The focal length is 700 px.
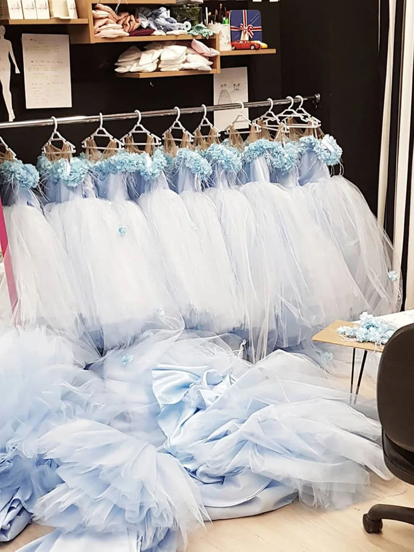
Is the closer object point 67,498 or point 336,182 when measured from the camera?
point 67,498

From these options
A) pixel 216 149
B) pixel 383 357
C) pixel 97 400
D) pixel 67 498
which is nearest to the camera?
pixel 383 357

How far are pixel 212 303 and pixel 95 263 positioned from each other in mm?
518

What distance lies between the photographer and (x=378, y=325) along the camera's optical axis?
2623mm

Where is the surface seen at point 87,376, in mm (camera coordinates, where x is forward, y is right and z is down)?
(2678, -454, 382)

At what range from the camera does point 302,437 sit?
96.0 inches

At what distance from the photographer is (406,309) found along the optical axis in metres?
3.81

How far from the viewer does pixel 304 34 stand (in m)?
3.58

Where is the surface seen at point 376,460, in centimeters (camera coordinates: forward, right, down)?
(239, 57, 62)

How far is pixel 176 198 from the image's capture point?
3004 millimetres

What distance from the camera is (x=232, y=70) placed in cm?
358

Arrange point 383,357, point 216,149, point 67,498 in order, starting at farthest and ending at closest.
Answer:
point 216,149, point 67,498, point 383,357

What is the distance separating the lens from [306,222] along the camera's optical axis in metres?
3.24

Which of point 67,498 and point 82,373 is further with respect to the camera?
point 82,373

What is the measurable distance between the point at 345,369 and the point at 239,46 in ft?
5.30

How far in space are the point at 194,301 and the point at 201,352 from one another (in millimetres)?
215

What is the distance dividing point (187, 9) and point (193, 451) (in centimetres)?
192

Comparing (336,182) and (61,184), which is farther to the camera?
(336,182)

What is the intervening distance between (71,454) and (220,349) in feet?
2.73

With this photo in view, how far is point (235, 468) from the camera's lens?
242 centimetres

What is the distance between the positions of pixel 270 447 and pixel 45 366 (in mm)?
845

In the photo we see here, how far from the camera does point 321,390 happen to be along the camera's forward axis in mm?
2668

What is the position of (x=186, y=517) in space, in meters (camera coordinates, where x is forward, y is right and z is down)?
(2.17, -0.06, 0.74)
